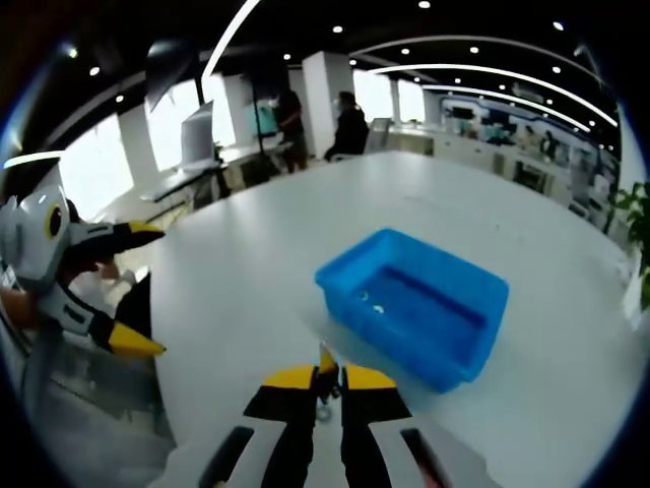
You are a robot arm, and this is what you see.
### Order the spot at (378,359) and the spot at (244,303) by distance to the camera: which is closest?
the spot at (378,359)

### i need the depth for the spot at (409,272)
about 25.6 centimetres

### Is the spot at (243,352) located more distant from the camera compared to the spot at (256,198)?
nope

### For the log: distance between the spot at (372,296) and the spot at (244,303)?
about 15.9 centimetres

